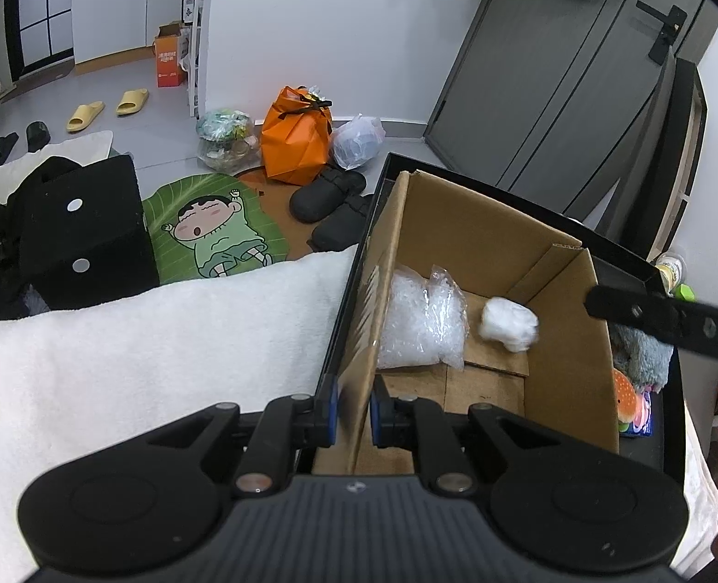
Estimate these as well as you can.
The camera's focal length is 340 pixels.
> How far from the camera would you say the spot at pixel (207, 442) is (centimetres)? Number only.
7.0
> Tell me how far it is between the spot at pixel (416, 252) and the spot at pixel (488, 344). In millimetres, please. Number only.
94
